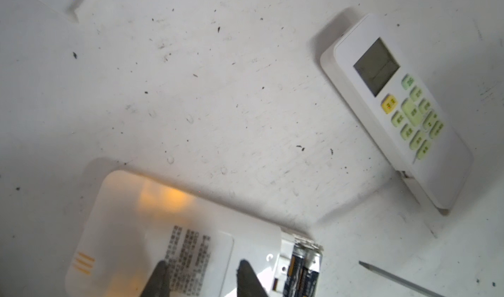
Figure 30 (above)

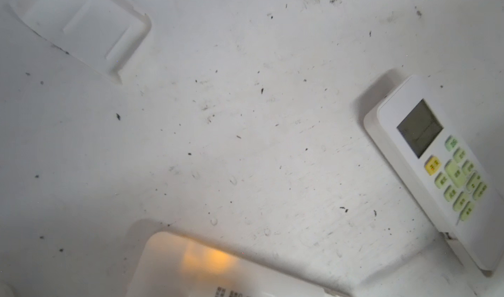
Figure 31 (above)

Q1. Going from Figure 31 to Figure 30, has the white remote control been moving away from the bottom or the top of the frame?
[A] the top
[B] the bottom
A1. [B]

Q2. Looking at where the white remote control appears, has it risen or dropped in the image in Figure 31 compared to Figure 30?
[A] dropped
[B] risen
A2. [A]

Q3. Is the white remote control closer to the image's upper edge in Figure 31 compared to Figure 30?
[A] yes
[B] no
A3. [B]

